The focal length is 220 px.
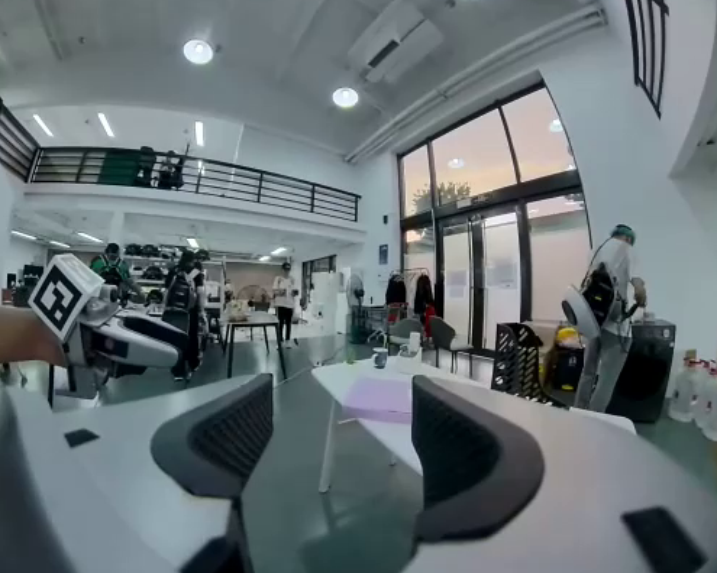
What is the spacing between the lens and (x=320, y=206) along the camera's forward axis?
500.1 centimetres

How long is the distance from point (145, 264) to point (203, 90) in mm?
4018

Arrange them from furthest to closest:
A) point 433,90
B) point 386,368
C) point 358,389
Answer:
point 433,90 → point 386,368 → point 358,389

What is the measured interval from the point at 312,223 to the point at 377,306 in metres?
2.315

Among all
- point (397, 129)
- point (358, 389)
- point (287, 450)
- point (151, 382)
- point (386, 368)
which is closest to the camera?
point (358, 389)

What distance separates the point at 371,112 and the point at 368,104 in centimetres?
26.3

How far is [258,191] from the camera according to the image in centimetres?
407.0

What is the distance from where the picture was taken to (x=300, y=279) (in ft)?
25.268

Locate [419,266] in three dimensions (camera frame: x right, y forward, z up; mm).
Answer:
(1278, 4499, 401)

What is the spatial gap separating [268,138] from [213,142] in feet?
6.300

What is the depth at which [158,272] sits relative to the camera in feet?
9.759

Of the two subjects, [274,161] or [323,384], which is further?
[274,161]

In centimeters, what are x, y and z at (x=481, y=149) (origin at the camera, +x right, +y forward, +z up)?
(228.0, 326.9, 242.9)

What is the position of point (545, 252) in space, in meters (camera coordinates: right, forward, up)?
(2.708, 2.626, 0.440)

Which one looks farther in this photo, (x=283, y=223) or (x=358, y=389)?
(x=283, y=223)

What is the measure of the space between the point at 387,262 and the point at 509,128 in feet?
11.511

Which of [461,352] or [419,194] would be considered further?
[419,194]

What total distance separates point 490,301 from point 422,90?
446.3 cm

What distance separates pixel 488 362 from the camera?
314.0 cm

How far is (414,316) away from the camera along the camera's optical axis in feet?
12.618

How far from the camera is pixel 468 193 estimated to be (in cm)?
356.4

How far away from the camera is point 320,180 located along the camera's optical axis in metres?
4.977

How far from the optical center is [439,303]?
4106mm
